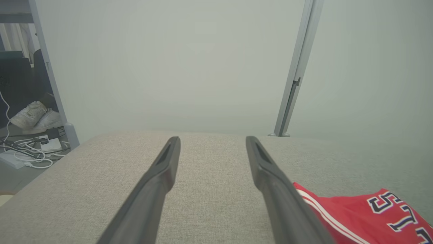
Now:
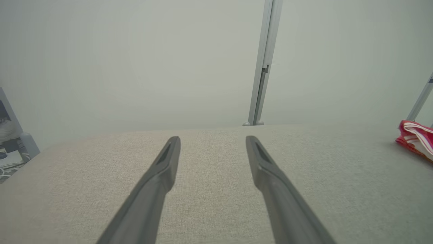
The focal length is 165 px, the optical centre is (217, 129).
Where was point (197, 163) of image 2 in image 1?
[228, 166]
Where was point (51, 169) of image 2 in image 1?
[98, 157]
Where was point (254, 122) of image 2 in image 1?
[280, 134]
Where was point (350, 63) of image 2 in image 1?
[387, 81]
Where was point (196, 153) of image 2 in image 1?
[226, 156]
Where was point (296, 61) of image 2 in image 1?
[329, 76]
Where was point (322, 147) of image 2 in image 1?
[355, 165]
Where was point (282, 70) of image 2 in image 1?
[313, 84]
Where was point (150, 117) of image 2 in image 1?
[180, 119]
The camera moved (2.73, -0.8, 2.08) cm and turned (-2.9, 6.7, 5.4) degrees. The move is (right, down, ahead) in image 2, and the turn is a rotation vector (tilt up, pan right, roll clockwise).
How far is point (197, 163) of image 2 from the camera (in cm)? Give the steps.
Match in image 1: (228, 166)
Lens distortion: small
With the camera's turn undone = (228, 166) rotated by (2.9, -6.7, -5.4) degrees = (212, 157)
Parallax in x = 212 - 197 = 15 px
Pixels from centre = 212 - 217 = -5 px
Depth = (focal length * move right - pixels from centre * move ahead) / parallax = (165 * 2.73 - (-5) * 2.08) / 15 = (450.45 - (-10.4)) / 15 = 460.85 / 15 = 30.7 cm
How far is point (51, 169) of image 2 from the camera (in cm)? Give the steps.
Match in image 1: (98, 157)
Lens distortion: too large to triangulate
Depth by eye: about 29.7 cm
